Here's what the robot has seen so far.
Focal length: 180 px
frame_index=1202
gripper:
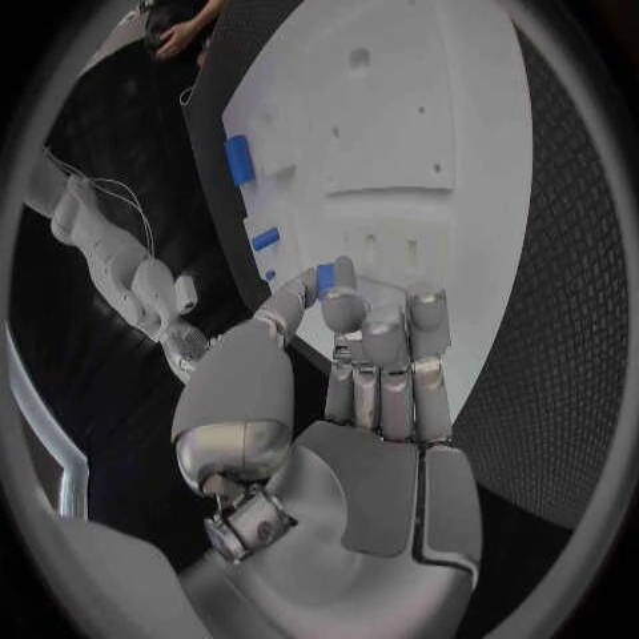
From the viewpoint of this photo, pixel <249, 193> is 267 millimetres away.
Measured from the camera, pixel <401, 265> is 135 millimetres away.
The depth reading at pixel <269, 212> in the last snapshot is 231 millimetres.
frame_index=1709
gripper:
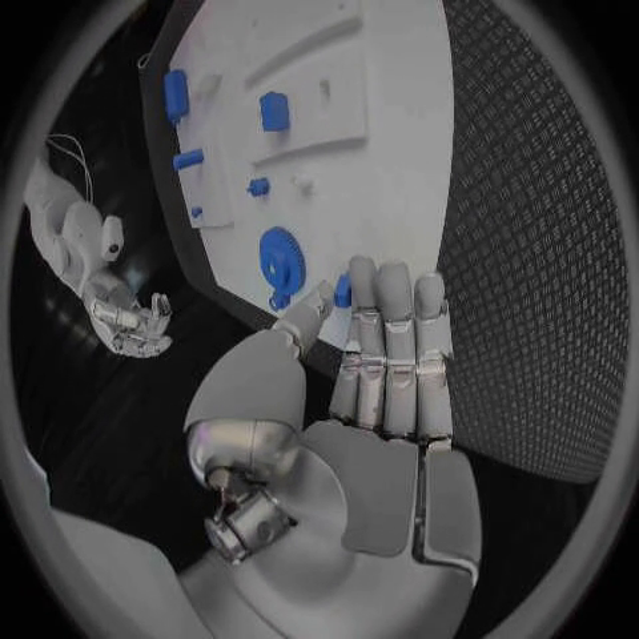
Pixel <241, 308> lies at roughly 339 millimetres from the camera.
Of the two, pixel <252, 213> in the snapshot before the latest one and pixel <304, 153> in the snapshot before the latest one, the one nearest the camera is pixel <304, 153> in the snapshot before the latest one.
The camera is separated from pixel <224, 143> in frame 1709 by 151 millimetres.
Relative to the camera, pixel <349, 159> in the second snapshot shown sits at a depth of 104 millimetres.
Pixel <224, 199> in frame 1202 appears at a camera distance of 368 millimetres.
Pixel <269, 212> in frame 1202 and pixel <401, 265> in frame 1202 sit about 188 millimetres from each other.
